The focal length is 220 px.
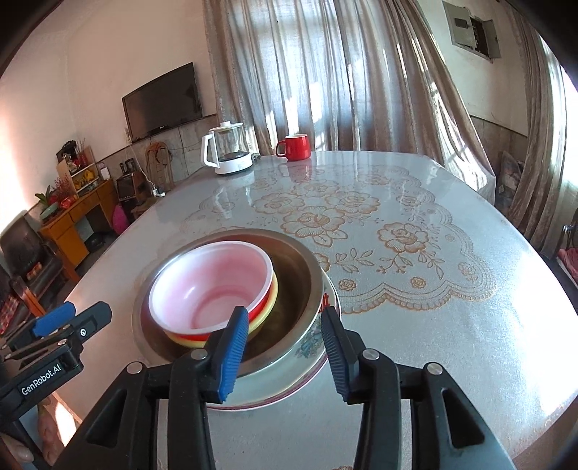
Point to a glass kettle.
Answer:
[228,148]

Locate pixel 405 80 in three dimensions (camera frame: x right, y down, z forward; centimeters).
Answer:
(91.9, -129.5, 110.4)

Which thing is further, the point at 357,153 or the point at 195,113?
the point at 195,113

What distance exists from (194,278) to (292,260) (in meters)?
0.10

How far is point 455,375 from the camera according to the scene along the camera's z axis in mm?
138

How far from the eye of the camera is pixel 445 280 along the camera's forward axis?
23.3cm

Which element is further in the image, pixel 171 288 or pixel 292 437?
pixel 171 288

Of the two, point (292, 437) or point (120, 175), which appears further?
point (120, 175)

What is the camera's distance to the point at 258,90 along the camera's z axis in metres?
1.49

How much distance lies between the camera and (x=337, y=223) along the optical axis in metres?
0.37

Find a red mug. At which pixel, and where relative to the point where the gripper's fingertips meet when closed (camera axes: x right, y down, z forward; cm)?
[296,146], offset (3.9, -39.6, 56.3)

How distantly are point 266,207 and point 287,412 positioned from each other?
0.38 m

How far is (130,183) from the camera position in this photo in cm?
202.7

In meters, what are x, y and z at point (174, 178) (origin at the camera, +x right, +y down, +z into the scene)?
(-1.204, -0.813, 2.134)

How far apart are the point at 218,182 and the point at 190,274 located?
50.3 cm

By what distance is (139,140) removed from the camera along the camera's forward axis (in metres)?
1.86

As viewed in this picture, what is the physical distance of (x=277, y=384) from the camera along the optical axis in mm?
136

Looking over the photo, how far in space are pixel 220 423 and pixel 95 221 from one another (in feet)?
10.96

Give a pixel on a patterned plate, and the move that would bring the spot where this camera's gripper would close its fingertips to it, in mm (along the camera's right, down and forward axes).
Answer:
(310, 348), offset (19, 38, 31)

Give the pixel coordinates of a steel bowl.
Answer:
(296,274)

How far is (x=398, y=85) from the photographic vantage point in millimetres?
1176

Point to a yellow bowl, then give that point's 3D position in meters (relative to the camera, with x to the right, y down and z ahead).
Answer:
(273, 294), at (-0.009, 0.033, 0.172)
